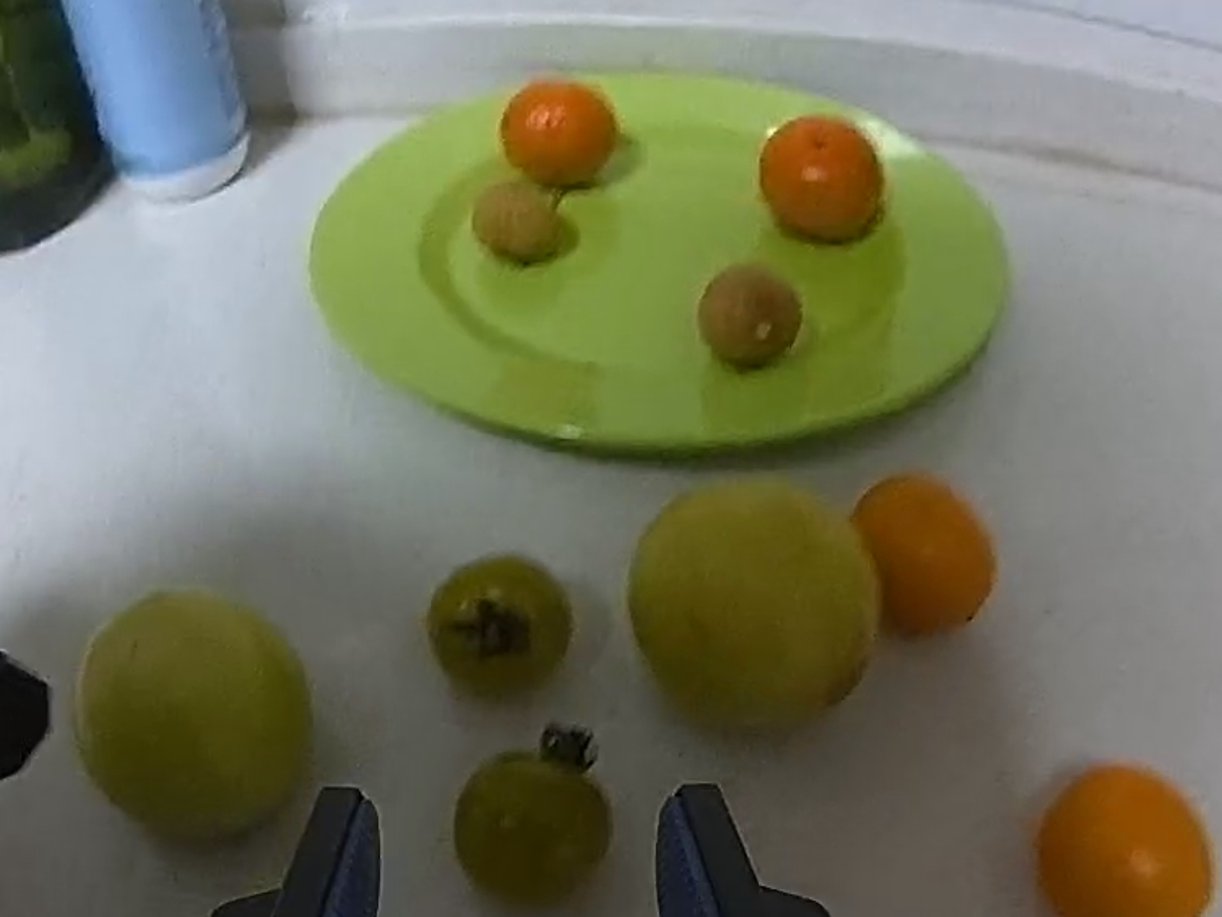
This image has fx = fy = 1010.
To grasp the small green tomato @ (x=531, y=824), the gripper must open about 2.8 cm.
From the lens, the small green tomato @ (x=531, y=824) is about 17.2 cm away.
